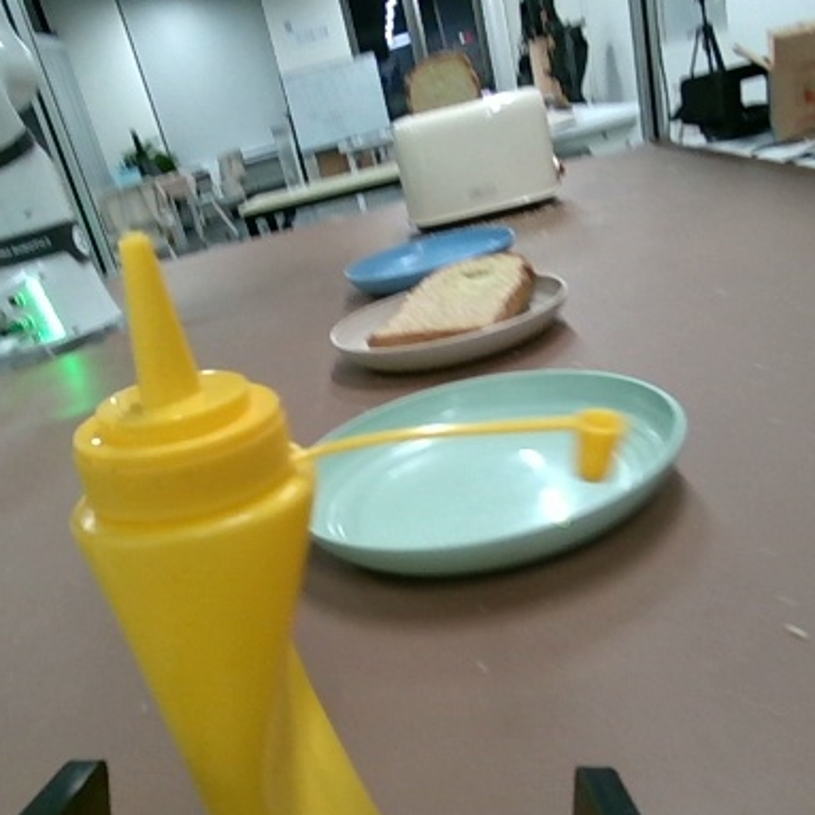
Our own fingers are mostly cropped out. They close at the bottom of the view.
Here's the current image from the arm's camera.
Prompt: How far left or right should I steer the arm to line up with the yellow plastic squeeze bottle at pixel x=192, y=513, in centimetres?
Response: Left 2.4 cm.

